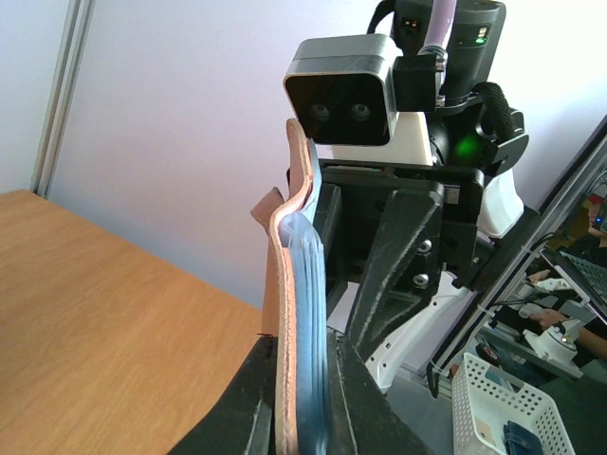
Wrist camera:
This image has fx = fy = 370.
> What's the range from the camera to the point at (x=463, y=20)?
19.1 centimeters
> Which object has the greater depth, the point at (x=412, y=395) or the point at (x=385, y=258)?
the point at (x=412, y=395)
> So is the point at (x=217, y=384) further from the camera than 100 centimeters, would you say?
no
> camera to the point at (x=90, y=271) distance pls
69.2 centimeters
